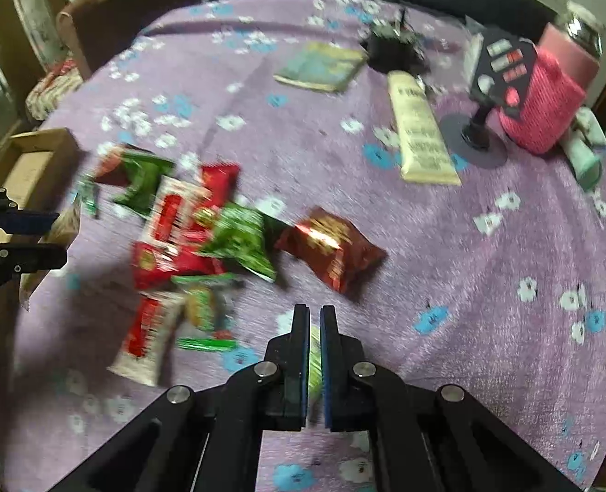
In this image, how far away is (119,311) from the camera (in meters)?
0.181

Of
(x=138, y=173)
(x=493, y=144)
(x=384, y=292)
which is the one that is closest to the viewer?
(x=384, y=292)

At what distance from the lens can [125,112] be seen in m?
0.287

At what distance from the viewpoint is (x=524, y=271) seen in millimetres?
172

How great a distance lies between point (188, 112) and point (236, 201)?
147 mm

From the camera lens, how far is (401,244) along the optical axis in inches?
7.60

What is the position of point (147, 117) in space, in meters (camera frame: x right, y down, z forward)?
(-0.186, -0.150, 0.276)

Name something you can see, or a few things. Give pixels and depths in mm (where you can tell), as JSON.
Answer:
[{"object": "booklet", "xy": [320, 68], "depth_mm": 294}, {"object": "cream tube", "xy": [421, 130], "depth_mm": 223}, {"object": "black stand", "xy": [474, 139], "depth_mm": 239}, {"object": "pink knitted jar", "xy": [553, 98]}]

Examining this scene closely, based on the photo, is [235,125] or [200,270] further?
[235,125]

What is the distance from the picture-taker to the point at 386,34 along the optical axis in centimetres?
25.6

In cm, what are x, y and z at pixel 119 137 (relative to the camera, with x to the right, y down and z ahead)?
(-21.8, -12.5, 26.8)

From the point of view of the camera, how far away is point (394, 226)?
0.199m

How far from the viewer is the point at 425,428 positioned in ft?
0.204

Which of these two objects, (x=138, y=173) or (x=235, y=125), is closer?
(x=138, y=173)

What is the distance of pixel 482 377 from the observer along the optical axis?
0.475 feet

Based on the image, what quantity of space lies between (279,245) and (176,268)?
0.232 ft

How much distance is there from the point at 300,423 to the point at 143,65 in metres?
0.514

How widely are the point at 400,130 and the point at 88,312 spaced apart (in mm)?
311
